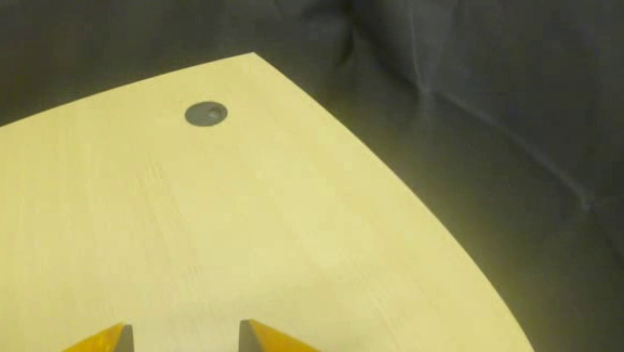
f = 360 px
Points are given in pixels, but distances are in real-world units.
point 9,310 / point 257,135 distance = 351 millimeters.
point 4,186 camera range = 312 millimeters.
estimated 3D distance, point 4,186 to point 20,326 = 220 millimeters.
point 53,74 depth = 468 millimeters.
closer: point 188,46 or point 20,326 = Point 20,326.
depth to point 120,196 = 330 millimeters.
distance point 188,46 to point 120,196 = 386 millimeters.
